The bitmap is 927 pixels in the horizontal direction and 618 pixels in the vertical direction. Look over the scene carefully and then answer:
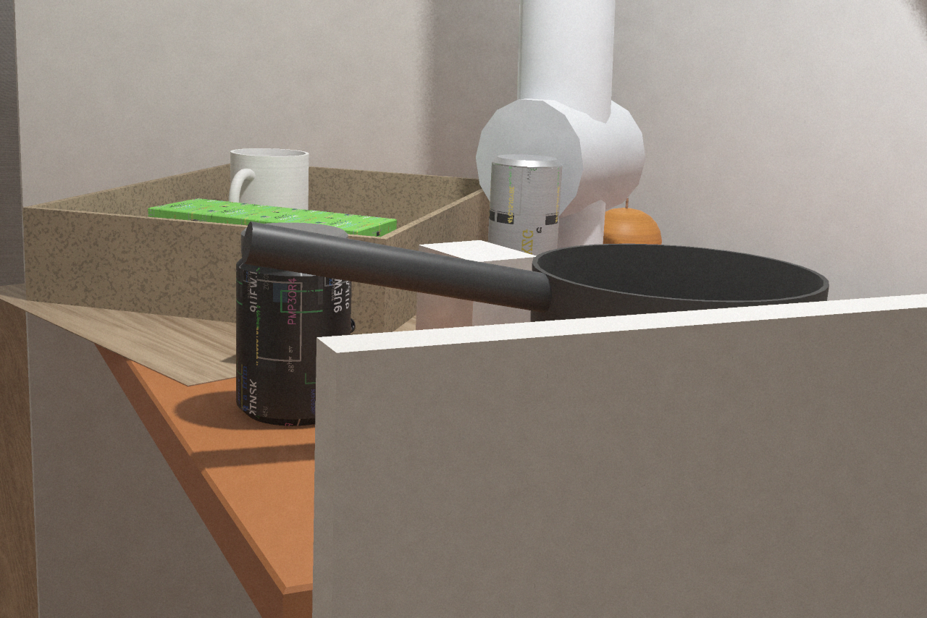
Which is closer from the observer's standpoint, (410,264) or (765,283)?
(410,264)

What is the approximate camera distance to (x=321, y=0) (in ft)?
4.60

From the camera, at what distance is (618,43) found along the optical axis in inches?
60.11

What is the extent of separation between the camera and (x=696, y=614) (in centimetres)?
46.5

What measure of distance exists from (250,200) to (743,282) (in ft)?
1.82

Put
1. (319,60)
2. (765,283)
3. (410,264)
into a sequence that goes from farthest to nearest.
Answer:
(319,60), (765,283), (410,264)

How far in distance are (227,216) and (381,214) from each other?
32.3 centimetres

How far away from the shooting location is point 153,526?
1.46 meters

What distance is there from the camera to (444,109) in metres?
1.50

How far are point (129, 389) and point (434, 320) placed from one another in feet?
0.69

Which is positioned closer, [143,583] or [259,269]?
[259,269]

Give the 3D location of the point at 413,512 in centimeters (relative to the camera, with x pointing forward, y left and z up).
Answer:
(40.0, 1.7, -6.9)

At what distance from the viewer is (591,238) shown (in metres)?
0.97

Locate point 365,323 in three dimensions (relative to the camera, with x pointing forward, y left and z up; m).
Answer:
(0.882, 0.073, -0.011)

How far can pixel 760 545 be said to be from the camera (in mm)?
471

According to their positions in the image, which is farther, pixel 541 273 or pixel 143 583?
pixel 143 583

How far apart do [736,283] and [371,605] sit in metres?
0.43

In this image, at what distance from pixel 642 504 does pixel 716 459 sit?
3.5 centimetres

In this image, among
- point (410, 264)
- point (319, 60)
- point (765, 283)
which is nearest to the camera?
point (410, 264)

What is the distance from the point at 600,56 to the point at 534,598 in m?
0.60

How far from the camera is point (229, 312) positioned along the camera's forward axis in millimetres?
908

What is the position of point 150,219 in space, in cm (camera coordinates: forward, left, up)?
(90.9, 23.9, 6.8)

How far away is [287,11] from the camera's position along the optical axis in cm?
138.8
